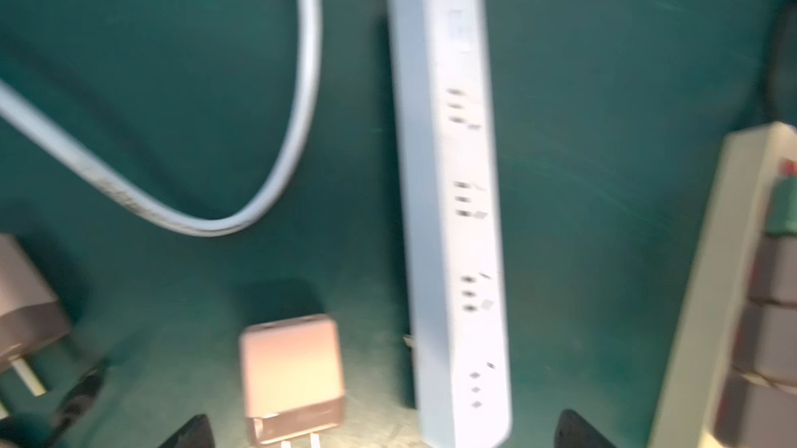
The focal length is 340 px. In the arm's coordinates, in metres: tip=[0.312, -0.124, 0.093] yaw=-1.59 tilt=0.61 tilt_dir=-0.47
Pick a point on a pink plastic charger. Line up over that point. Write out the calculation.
Pink plastic charger: pixel (291, 386)
Where the gripper would land: (343, 357)
Error right in the image: about -0.023 m
Error up in the image: about -0.008 m
Image right, in the arm's axes = (cos(yaw), sin(yaw)) = (cos(-1.59), sin(-1.59)) = (-0.019, -1.000)
Image up, in the arm's axes = (-sin(yaw), cos(yaw)) = (1.000, -0.019)
Move = error right * image right + error up * image up = -0.023 * (-0.019, -1.000) + (-0.008) * (1.000, -0.019) = (-0.008, 0.023) m
Goal = tip + move = (0.312, -0.124) + (-0.008, 0.023) = (0.304, -0.101) m
Distance to move = sqrt((-0.008)^2 + 0.023^2) = 0.024 m
Lined up before moving (within 0.02 m)? 0.024 >= 0.02, so no
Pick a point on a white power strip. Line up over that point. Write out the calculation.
White power strip: pixel (449, 238)
Where the gripper would land: (343, 357)
Error right in the image: about 0.047 m
Error up in the image: about 0.050 m
Image right, in the arm's axes = (cos(yaw), sin(yaw)) = (cos(-1.59), sin(-1.59)) = (-0.019, -1.000)
Image up, in the arm's axes = (-sin(yaw), cos(yaw)) = (1.000, -0.019)
Move = error right * image right + error up * image up = 0.047 * (-0.019, -1.000) + 0.050 * (1.000, -0.019) = (0.049, -0.048) m
Goal = tip + move = (0.312, -0.124) + (0.049, -0.048) = (0.361, -0.172) m
Distance to move = sqrt(0.049^2 + (-0.048)^2) = 0.069 m
Lined up before moving (within 0.02 m)? 0.069 >= 0.02, so no
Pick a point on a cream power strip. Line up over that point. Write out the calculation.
Cream power strip: pixel (709, 317)
Where the gripper would land: (343, 357)
Error right in the image: about 0.249 m
Error up in the image: about 0.003 m
Image right, in the arm's axes = (cos(yaw), sin(yaw)) = (cos(-1.59), sin(-1.59)) = (-0.019, -1.000)
Image up, in the arm's axes = (-sin(yaw), cos(yaw)) = (1.000, -0.019)
Move = error right * image right + error up * image up = 0.249 * (-0.019, -1.000) + 0.003 * (1.000, -0.019) = (-0.002, -0.249) m
Goal = tip + move = (0.312, -0.124) + (-0.002, -0.249) = (0.310, -0.373) m
Distance to move = sqrt((-0.002)^2 + (-0.249)^2) = 0.249 m
Lined up before moving (within 0.02 m)? 0.249 >= 0.02, so no
